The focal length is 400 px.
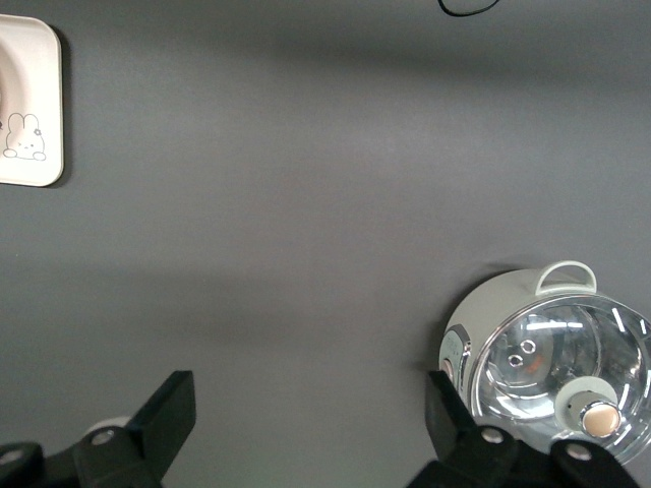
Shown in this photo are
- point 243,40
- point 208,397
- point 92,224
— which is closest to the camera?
point 243,40

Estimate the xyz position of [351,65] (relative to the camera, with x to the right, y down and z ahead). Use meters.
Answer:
(0.032, -0.244, 0.532)

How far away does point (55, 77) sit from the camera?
0.531 meters

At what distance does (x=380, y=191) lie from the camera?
1.836ft

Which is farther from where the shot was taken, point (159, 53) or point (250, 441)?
point (250, 441)

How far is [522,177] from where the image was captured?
555mm

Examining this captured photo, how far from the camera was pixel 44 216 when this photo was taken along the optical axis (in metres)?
0.568

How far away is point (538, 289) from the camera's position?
46.4cm

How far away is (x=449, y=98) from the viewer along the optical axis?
53.8 centimetres

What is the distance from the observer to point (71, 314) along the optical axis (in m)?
0.593

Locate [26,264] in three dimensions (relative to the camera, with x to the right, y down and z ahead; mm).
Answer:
(-448, 29, 580)

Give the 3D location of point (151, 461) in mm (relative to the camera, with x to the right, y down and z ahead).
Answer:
(-54, 65, 118)

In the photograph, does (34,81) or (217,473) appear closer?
(34,81)

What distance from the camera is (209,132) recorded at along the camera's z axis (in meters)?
0.547

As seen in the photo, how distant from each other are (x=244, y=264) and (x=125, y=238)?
17.8 cm

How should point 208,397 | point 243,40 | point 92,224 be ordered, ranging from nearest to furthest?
1. point 243,40
2. point 92,224
3. point 208,397

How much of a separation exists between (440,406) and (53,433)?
0.735 meters

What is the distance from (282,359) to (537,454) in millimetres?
530

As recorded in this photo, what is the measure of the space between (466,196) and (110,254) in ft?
1.723

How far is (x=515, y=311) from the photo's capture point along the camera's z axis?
0.461m

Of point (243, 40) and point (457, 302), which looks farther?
point (457, 302)

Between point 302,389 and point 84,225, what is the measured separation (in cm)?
40.7

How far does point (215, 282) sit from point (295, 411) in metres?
0.240
